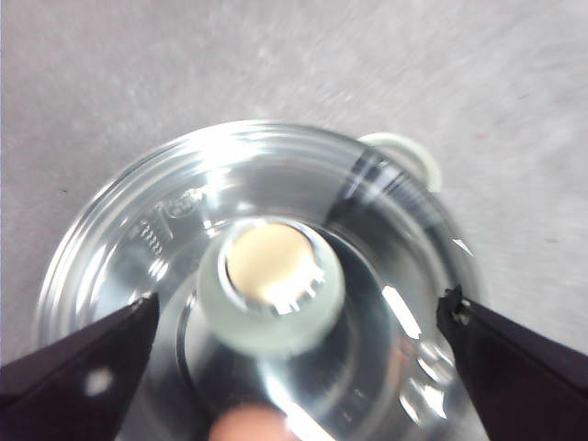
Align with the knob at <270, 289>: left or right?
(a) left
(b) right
(a)
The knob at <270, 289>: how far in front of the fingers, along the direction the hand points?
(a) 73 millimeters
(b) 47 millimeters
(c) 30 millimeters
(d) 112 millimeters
(b)
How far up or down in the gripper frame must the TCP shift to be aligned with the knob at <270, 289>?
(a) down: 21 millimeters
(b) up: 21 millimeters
(a)
